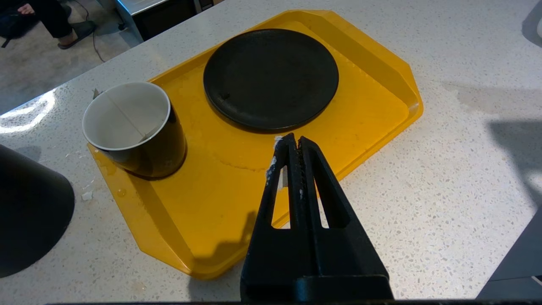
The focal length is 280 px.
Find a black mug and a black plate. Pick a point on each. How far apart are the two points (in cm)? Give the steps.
Black mug: at (132, 128), depth: about 33.7 cm
Black plate: at (272, 72), depth: about 42.5 cm
Gap across the image: about 19.6 cm
Depth gap = 42.5 - 33.7 = 8.8 cm
Total distance = sqrt(gap across the image^2 + depth gap^2) = sqrt(19.6^2 + 8.8^2) = 21.5 cm
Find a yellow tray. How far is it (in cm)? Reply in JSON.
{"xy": [189, 211], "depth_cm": 33.2}
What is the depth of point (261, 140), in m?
0.377
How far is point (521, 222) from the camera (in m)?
0.322
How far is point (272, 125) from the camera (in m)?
0.374
